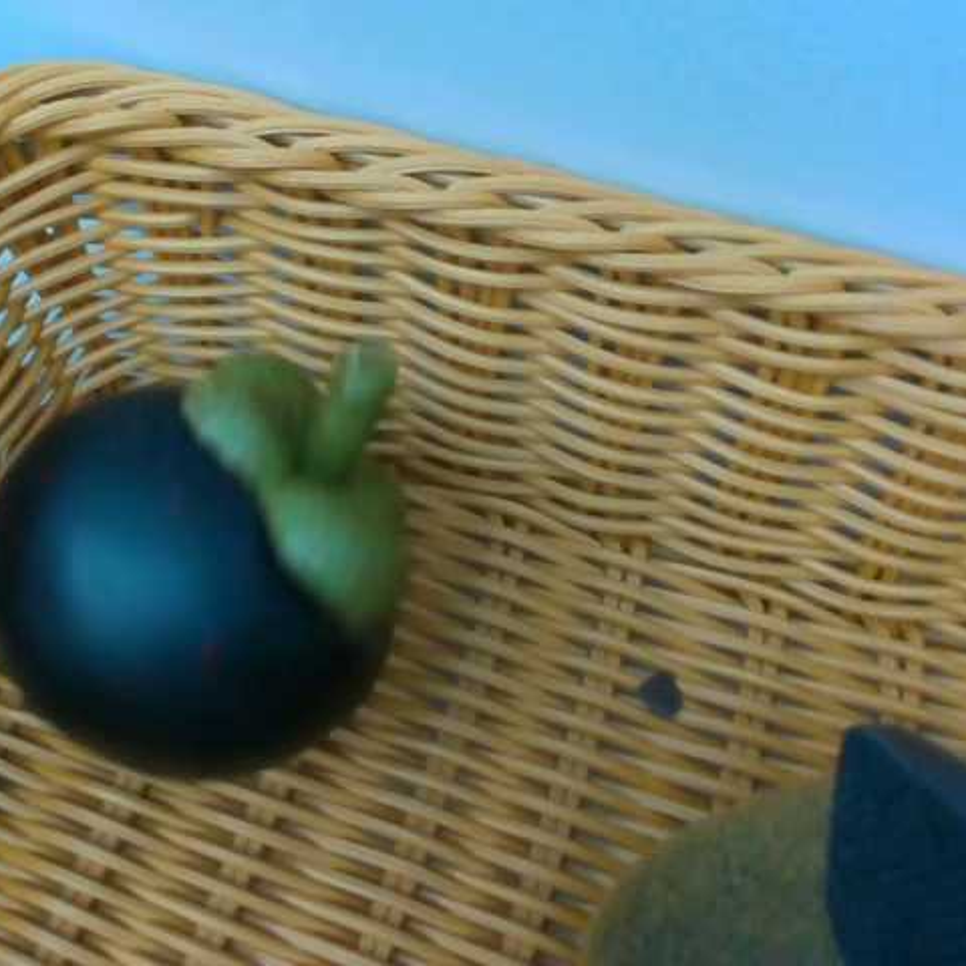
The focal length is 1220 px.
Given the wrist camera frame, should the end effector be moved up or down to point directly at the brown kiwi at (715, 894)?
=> Looks like down.
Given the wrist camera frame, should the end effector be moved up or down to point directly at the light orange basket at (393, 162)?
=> Looks like up.
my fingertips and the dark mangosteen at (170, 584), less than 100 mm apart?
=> Yep
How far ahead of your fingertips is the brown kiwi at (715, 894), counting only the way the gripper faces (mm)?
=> Around 22 mm forward.
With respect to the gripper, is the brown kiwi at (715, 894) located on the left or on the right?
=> The answer is right.
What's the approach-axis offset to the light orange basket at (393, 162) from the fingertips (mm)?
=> Around 91 mm forward.
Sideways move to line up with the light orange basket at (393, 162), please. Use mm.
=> 9 mm right or so.
